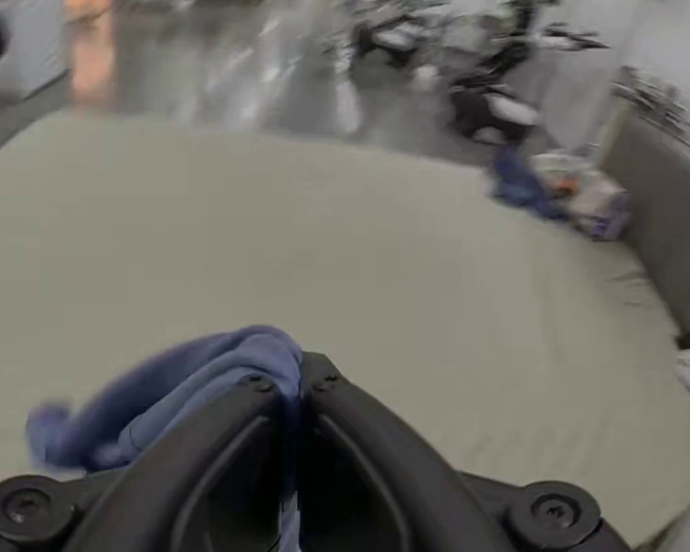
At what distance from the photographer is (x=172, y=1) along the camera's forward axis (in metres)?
4.47

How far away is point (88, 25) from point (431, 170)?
5.12 m

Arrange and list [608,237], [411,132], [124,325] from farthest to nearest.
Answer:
[411,132] → [608,237] → [124,325]

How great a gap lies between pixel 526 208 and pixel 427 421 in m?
0.81

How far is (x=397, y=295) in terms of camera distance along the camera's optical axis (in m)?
0.73

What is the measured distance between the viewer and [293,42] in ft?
12.53

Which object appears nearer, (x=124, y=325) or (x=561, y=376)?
(x=124, y=325)

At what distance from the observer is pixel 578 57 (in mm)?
2475

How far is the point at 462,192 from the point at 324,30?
4.69m

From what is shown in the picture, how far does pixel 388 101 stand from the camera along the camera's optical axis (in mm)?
2892

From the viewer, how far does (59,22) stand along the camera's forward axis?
177.0cm

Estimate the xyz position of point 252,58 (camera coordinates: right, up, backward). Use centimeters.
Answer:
(-86.6, 209.6, -312.1)

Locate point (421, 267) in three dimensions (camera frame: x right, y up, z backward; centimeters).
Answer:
(16.5, 1.5, -80.4)

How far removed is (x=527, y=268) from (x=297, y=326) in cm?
60.2

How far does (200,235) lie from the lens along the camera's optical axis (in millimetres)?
716

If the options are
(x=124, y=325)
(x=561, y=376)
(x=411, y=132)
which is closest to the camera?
(x=124, y=325)

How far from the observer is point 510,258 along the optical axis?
35.37 inches

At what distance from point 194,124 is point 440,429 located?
1.04 metres

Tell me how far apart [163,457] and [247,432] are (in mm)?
21

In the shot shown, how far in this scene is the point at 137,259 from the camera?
632mm

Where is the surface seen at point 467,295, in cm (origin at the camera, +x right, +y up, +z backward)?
(25.7, -4.7, -77.5)

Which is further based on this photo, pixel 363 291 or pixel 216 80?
pixel 216 80
